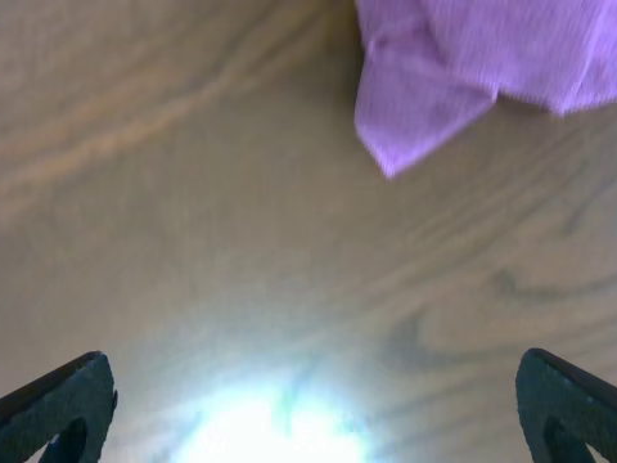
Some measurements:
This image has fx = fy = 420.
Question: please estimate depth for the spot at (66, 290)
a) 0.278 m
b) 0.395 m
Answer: a)

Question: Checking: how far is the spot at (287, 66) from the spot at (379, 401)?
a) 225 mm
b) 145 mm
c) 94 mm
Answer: a)

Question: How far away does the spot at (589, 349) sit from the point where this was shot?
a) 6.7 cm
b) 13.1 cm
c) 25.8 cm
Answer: c)

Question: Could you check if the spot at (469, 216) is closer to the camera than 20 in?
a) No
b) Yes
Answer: b)

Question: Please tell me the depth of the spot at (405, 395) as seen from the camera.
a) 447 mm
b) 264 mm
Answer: b)

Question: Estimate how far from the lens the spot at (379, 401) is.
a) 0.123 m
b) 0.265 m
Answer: b)

